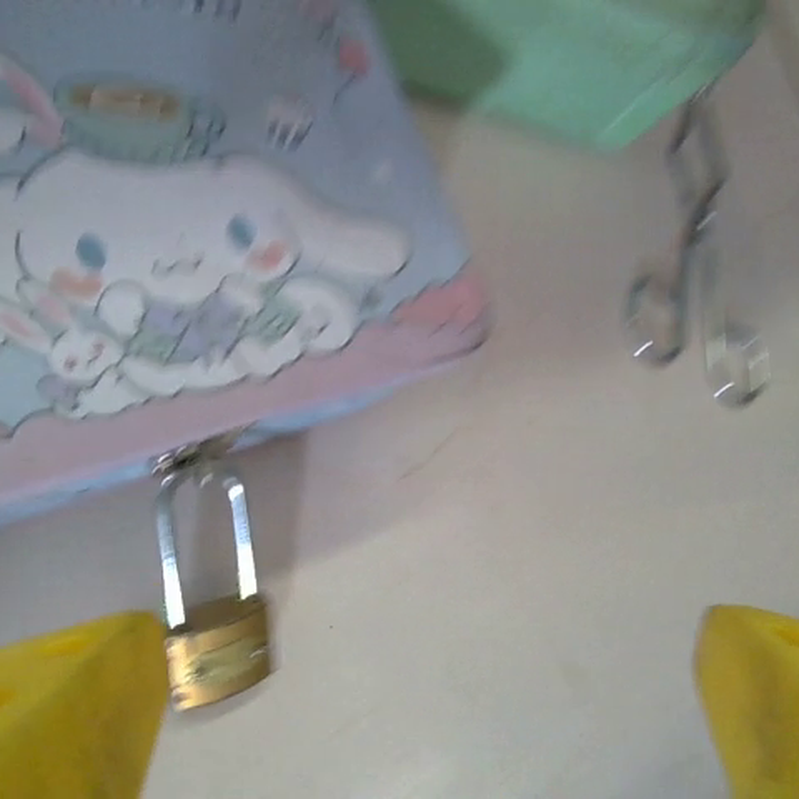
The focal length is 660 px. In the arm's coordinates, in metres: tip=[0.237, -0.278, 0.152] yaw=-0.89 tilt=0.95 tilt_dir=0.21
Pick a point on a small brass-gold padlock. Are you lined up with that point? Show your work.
Small brass-gold padlock: pixel (215, 646)
Spot straight below the gripper: (216, 646)
Error right in the image ≈ 0.000 m
Error up in the image ≈ 0.000 m
Image right, in the arm's axes = (cos(yaw), sin(yaw)) = (cos(-0.89), sin(-0.89)) = (0.629, -0.777)
Image up, in the arm's axes = (-sin(yaw), cos(yaw)) = (0.777, 0.629)
Move = error right × image right + error up × image up = 0.000 × (0.629, -0.777) + 0.000 × (0.777, 0.629) = (0.000, 0.000) m
New position = tip + move = (0.237, -0.278) + (0.000, 0.000) = (0.237, -0.278) m
Length of the move = √(0.000² + 0.000²) = 0.000 m
Lined up (within 0.02 m)? 0.000 < 0.02, so yes
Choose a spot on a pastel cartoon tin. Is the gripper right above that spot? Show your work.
Pastel cartoon tin: pixel (137, 250)
Spot straight below the gripper: (216, 646)
Error right in the image ≈ -0.042 m
Error up in the image ≈ 0.084 m
Image right, in the arm's axes = (cos(yaw), sin(yaw)) = (cos(-0.89), sin(-0.89)) = (0.629, -0.777)
Image up, in the arm's axes = (-sin(yaw), cos(yaw)) = (0.777, 0.629)
Move = error right × image right + error up × image up = -0.042 × (0.629, -0.777) + 0.084 × (0.777, 0.629) = (0.039, 0.085) m
New position = tip + move = (0.237, -0.278) + (0.039, 0.085) = (0.276, -0.193) m
Length of the move = √(0.039² + 0.085²) = 0.094 m
Lined up (within 0.02 m)? 0.094 ≥ 0.02, so no
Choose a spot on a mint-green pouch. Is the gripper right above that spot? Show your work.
Mint-green pouch: pixel (585, 67)
Spot straight below the gripper: (216, 646)
Error right in the image ≈ 0.131 m
Error up in the image ≈ 0.248 m
Image right, in the arm's axes = (cos(yaw), sin(yaw)) = (cos(-0.89), sin(-0.89)) = (0.629, -0.777)
Image up, in the arm's axes = (-sin(yaw), cos(yaw)) = (0.777, 0.629)
Move = error right × image right + error up × image up = 0.131 × (0.629, -0.777) + 0.248 × (0.777, 0.629) = (0.275, 0.054) m
New position = tip + move = (0.237, -0.278) + (0.275, 0.054) = (0.512, -0.224) m
Length of the move = √(0.275² + 0.054²) = 0.280 m
Lined up (within 0.02 m)? 0.280 ≥ 0.02, so no
